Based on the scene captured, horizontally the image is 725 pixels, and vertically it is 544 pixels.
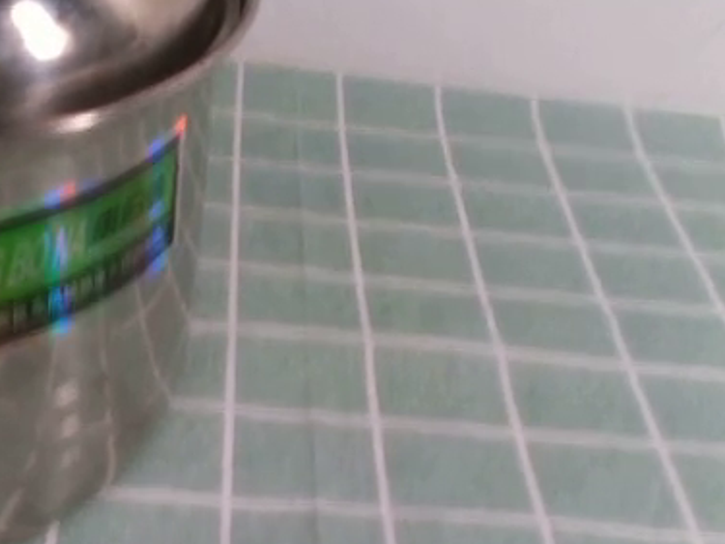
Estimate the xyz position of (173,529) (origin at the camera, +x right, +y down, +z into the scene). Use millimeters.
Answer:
(-53, 73, 326)

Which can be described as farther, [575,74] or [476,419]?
[575,74]

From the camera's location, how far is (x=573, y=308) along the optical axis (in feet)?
1.498

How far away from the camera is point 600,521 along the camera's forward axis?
0.366 meters

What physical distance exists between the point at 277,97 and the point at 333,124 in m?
0.031

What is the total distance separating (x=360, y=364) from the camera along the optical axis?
0.403 m

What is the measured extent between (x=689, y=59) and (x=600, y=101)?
4.7cm

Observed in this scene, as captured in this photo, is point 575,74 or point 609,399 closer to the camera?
point 609,399

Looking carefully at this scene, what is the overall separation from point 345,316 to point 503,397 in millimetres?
64

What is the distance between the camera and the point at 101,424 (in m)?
0.318

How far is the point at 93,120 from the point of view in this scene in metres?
0.254

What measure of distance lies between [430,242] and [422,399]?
0.095m

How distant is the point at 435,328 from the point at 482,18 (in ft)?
0.670

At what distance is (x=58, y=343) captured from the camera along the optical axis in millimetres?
284

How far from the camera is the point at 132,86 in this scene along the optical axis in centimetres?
27.2

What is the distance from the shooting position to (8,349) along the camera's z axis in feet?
0.891

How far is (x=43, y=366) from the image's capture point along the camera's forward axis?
28.4cm

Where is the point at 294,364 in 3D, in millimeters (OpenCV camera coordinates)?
(-23, 31, 395)

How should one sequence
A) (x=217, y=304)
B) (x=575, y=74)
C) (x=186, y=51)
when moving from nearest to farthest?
(x=186, y=51)
(x=217, y=304)
(x=575, y=74)

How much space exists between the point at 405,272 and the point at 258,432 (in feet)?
0.371

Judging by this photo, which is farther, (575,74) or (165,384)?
(575,74)

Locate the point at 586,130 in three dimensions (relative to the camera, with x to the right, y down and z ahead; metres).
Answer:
(0.108, -0.068, 0.579)

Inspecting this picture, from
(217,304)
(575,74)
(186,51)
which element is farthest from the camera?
(575,74)
